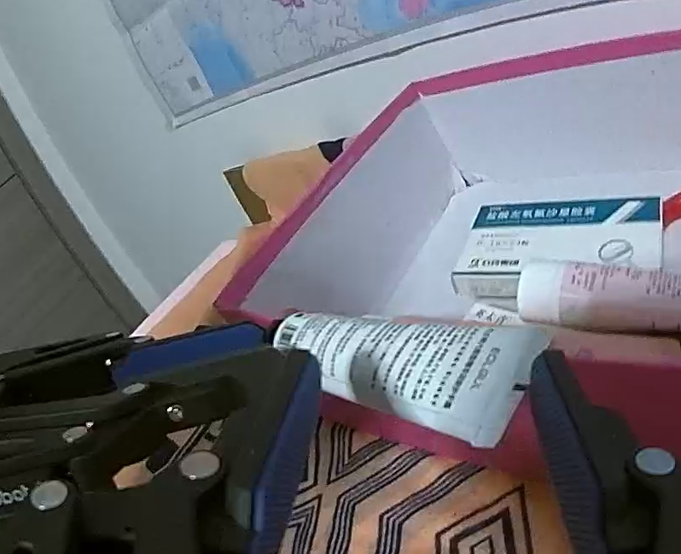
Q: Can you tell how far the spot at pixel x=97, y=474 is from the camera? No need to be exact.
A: It's roughly 11 centimetres from the lens.
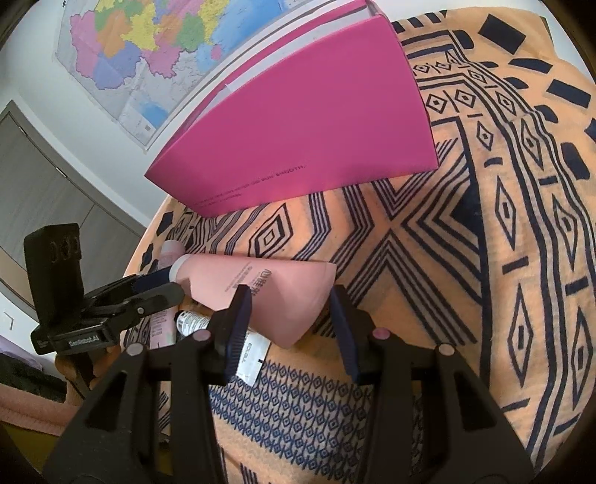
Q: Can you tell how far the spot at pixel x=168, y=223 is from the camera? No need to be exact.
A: It's roughly 41 centimetres from the lens.
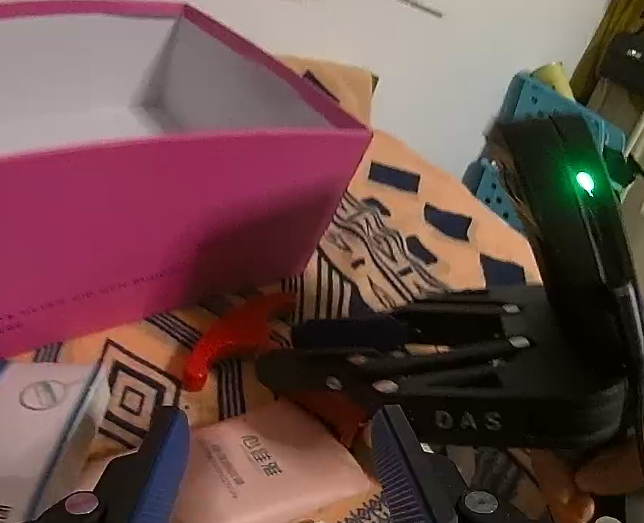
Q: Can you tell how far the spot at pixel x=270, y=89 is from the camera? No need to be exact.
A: It's roughly 28 centimetres from the lens.
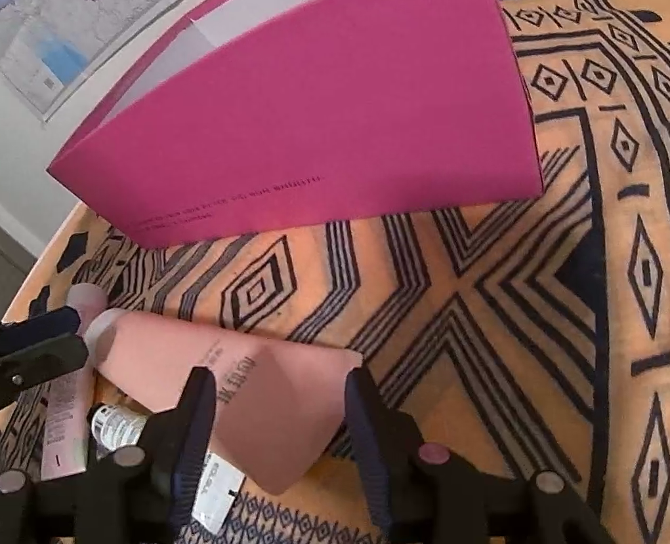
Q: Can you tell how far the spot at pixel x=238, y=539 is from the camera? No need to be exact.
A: It's roughly 12 centimetres from the lens.
